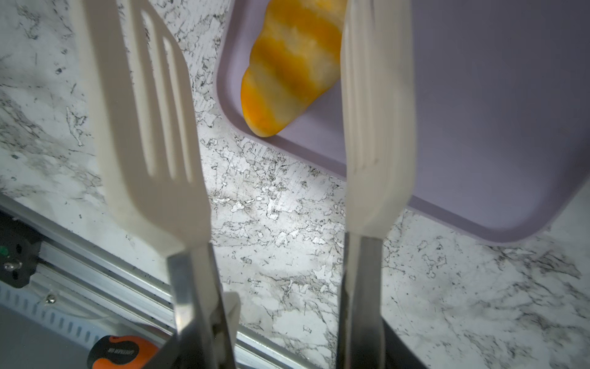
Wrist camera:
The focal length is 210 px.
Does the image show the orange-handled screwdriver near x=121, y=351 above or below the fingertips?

below

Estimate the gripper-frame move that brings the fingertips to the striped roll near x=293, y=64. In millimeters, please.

right 2 mm, up 90 mm and forward 77 mm

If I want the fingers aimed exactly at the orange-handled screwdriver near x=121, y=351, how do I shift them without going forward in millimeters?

left 172 mm and down 155 mm

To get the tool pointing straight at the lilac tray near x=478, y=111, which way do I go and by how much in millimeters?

right 139 mm and up 61 mm

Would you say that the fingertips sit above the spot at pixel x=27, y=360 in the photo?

yes

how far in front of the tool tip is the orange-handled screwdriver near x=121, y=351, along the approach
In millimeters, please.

52 mm

